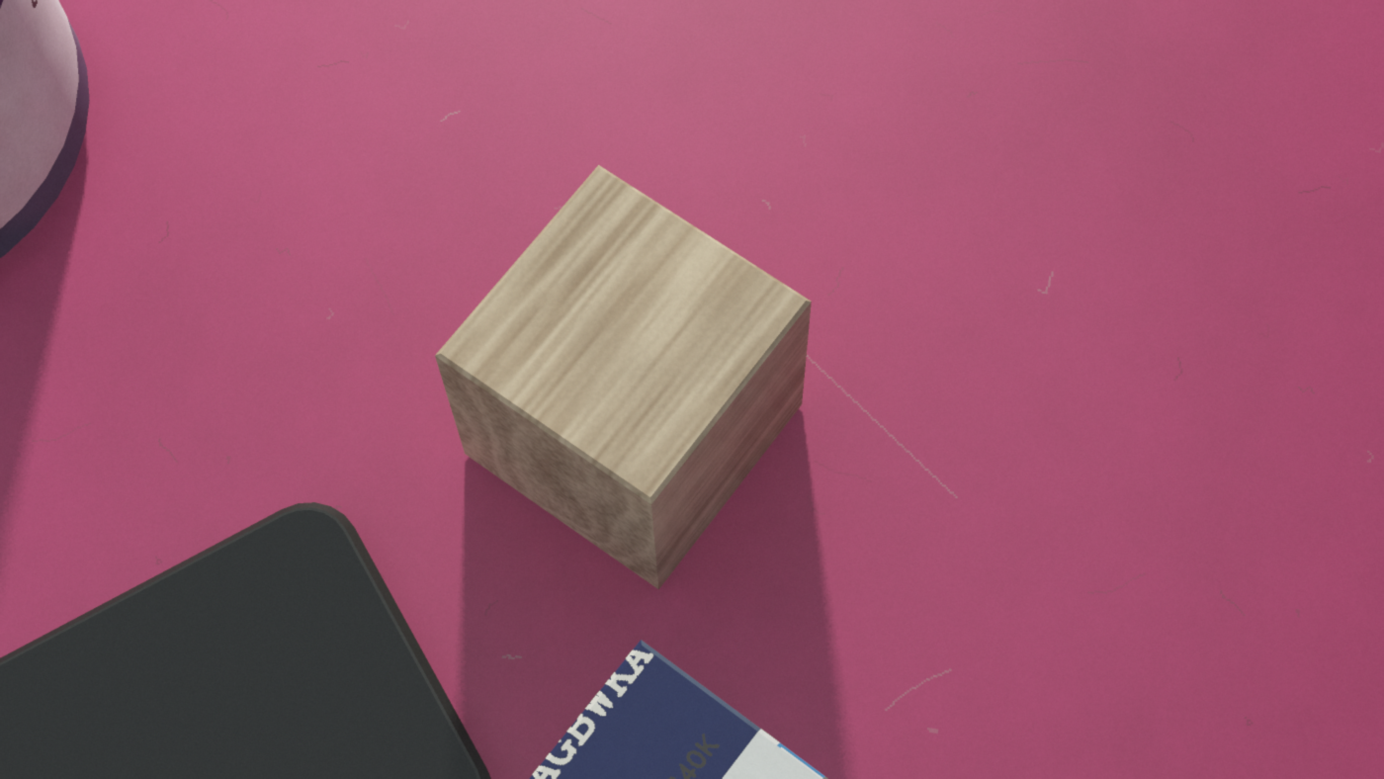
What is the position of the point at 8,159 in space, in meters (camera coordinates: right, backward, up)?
(-0.122, -0.364, 0.041)

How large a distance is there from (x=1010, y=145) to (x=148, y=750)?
193 mm

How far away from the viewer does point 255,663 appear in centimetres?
34.6

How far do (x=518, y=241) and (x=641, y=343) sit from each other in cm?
6.5

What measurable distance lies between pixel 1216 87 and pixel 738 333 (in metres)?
0.127

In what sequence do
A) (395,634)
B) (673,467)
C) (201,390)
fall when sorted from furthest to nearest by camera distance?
(201,390), (395,634), (673,467)

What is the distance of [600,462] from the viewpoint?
32.2 centimetres

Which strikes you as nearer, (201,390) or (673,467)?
(673,467)

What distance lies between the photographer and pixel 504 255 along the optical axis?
386mm

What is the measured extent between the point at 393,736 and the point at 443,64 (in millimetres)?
137

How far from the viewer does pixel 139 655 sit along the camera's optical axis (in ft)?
1.137

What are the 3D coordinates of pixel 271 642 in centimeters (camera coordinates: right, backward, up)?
(-7.1, -34.7, -4.3)

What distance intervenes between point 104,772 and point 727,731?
10.7 cm

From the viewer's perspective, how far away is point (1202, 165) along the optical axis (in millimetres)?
392

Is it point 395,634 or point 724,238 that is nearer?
point 395,634

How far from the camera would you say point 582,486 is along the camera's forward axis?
336 mm

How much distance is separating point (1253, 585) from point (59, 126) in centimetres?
23.1

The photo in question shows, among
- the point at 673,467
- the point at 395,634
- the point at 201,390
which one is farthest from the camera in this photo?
the point at 201,390

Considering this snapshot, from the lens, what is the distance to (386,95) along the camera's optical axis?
400mm

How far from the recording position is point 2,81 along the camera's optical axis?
1.157 feet

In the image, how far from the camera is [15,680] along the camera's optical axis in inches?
13.58

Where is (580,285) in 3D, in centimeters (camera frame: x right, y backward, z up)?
(-1.8, -33.4, 1.7)
